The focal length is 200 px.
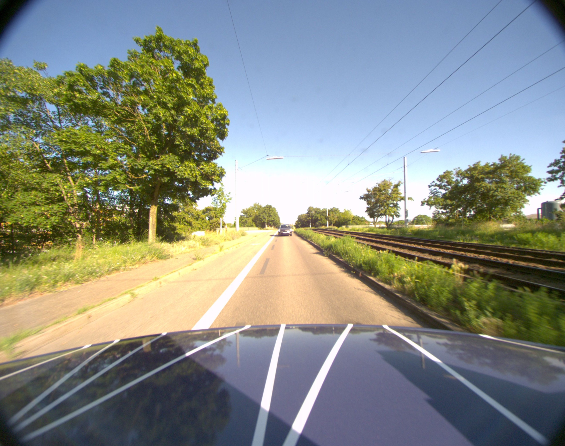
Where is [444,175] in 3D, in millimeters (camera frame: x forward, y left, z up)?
(31013, -25127, 7720)

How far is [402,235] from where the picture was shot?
17.9m

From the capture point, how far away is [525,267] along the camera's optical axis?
606cm

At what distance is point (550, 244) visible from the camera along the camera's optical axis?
783cm

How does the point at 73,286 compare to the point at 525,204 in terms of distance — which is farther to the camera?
the point at 525,204

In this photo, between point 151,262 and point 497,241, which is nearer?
point 151,262

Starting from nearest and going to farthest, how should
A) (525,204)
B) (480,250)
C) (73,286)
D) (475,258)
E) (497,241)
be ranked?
(73,286) < (475,258) < (480,250) < (497,241) < (525,204)

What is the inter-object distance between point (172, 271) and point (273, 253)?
5.37m

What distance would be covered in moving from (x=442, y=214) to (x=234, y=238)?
33415mm

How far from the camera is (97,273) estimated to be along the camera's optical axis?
232 inches

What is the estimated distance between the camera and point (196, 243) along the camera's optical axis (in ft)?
46.6

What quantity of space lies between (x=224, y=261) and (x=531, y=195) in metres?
34.7

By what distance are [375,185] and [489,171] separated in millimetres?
16299

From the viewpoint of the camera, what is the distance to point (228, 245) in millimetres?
15462

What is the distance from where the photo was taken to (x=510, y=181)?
79.5 ft

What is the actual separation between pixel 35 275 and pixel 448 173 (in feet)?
140

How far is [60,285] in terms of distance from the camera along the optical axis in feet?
16.6

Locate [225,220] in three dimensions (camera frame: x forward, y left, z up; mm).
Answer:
(33754, 9910, 726)

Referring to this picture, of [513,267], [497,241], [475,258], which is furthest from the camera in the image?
[497,241]

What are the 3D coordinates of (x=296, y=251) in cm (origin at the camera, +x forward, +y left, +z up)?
(1186, -79, -157)

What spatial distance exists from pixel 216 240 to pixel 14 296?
11.5 m

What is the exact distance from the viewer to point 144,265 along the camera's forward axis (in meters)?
7.72
